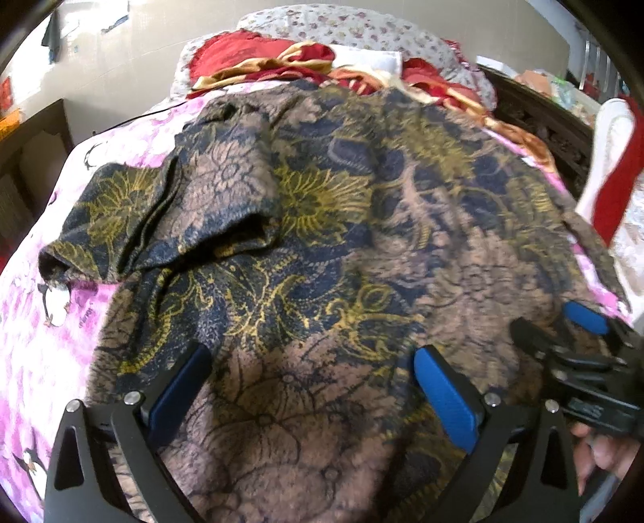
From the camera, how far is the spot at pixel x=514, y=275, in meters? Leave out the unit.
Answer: 0.144
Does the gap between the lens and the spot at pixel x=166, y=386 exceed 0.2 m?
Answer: No
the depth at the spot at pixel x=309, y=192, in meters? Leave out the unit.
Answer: 0.170
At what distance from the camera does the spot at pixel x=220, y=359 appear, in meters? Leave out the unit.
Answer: 0.104
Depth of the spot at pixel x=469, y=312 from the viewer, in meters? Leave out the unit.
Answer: 0.126
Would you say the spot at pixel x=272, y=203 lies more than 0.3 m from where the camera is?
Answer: No
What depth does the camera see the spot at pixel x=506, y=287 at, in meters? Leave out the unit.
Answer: 0.137
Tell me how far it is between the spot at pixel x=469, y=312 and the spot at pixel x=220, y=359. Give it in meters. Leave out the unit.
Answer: 0.140
